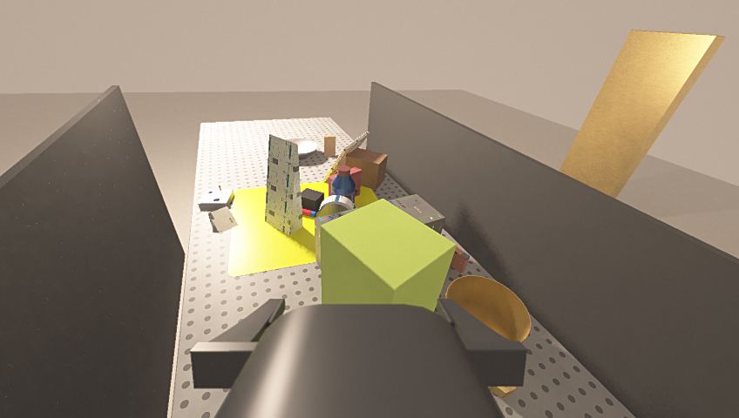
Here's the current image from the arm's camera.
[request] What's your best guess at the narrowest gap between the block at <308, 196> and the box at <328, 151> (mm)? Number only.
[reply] 293
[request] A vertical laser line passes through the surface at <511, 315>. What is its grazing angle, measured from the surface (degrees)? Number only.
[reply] 3
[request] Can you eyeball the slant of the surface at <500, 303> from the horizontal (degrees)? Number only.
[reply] 87
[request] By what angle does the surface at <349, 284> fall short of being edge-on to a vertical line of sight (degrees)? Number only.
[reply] 0
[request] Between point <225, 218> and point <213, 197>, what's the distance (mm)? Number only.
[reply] 106
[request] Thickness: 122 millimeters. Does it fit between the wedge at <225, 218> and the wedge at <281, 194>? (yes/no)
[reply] No
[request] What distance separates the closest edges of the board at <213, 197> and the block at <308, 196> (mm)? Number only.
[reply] 173
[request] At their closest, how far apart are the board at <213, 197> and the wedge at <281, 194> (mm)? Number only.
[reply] 115
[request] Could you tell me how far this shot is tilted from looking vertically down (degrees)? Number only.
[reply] 56
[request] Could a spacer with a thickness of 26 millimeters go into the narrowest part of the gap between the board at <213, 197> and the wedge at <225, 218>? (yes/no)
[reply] Yes
